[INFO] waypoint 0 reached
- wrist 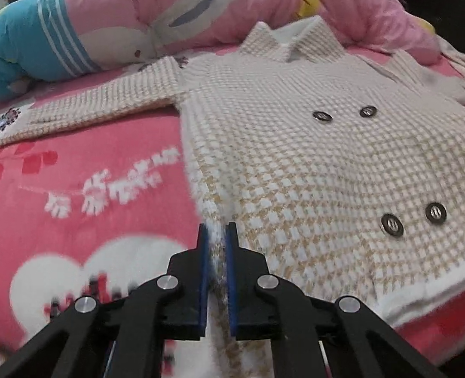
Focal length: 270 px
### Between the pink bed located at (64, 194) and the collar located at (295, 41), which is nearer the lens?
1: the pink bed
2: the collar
1

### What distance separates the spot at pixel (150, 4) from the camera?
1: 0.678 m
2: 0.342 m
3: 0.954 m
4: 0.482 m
4

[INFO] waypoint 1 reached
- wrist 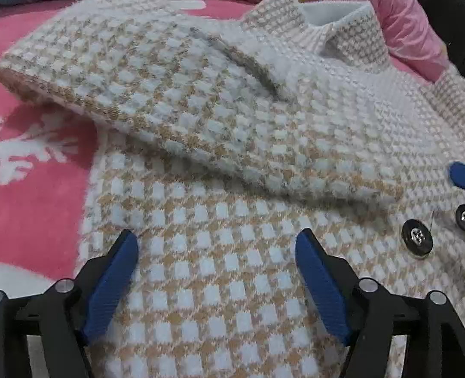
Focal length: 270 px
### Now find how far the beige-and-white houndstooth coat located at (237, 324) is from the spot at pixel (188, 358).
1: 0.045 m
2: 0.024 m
2

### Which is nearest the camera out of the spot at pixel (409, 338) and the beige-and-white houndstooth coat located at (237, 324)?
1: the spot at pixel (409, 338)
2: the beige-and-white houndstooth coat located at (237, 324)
1

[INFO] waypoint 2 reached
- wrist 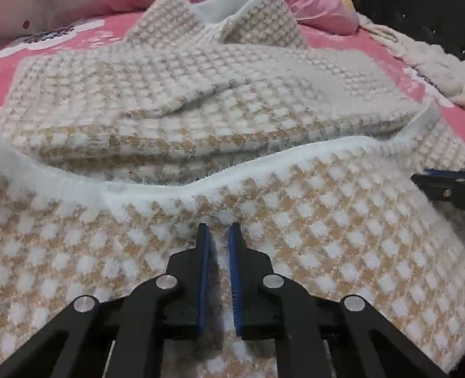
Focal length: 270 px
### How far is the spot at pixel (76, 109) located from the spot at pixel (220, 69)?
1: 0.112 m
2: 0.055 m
1

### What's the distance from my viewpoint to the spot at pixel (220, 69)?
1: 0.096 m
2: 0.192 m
2

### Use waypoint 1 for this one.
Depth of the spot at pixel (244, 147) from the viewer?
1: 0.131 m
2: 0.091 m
1

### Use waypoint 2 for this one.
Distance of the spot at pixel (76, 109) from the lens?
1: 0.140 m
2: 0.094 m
1

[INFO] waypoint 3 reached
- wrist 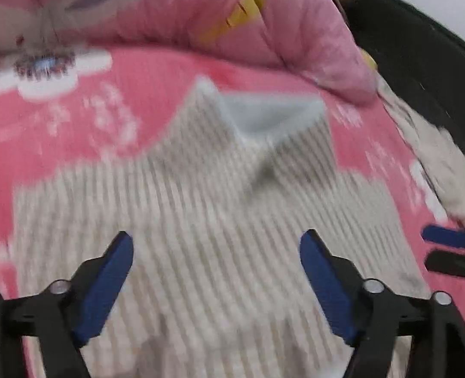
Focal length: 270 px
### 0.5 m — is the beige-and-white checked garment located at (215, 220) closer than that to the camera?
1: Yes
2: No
1

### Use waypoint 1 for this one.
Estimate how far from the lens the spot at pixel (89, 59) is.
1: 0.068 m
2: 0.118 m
2

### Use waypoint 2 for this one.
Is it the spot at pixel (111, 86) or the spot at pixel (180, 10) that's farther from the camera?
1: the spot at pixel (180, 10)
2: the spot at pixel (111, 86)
1

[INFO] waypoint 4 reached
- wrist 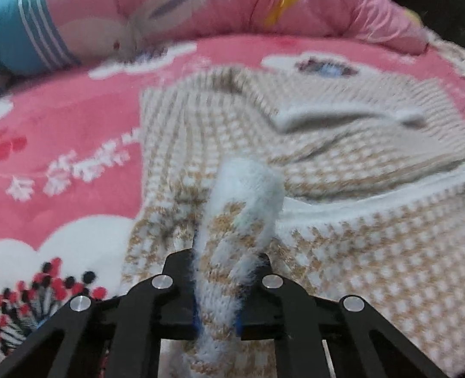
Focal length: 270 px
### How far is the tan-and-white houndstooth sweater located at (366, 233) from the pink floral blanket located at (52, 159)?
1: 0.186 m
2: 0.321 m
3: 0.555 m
2

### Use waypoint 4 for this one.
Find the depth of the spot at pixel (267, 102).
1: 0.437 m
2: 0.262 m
2

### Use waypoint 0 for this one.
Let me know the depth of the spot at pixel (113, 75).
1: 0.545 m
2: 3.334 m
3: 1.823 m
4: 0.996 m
1

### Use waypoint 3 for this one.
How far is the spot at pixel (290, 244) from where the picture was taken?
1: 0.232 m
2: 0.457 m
1

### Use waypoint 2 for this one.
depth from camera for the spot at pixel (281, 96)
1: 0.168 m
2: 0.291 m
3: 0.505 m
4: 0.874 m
1

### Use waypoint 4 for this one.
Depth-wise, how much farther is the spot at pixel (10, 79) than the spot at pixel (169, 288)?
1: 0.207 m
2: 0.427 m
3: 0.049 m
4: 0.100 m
2

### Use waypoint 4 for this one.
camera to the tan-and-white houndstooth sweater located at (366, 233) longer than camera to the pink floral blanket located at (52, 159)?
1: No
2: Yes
1

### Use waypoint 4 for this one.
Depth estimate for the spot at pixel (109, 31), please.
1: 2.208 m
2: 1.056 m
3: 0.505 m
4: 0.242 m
3

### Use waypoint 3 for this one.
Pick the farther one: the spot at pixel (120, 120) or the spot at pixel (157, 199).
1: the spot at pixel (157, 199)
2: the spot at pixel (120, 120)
2

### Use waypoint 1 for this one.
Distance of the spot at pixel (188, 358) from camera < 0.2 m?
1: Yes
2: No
1

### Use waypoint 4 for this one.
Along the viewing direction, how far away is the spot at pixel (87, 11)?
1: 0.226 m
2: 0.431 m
2

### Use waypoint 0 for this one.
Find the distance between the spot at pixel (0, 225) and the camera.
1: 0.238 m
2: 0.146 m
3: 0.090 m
1

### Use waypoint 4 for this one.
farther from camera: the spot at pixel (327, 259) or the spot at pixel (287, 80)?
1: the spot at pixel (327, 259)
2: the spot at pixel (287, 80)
2

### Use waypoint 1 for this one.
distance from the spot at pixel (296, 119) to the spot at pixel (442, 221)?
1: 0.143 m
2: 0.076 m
1

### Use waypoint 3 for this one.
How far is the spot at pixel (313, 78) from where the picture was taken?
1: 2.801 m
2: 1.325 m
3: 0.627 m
3

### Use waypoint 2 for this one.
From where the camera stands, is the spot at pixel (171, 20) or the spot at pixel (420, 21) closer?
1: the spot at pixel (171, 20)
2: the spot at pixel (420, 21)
1

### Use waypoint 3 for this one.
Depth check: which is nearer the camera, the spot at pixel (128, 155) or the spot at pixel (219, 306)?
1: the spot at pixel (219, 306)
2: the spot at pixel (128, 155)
1

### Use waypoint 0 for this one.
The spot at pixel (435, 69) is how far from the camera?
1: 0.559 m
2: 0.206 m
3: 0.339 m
1

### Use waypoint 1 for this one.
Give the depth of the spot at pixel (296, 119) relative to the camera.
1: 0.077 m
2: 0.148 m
2

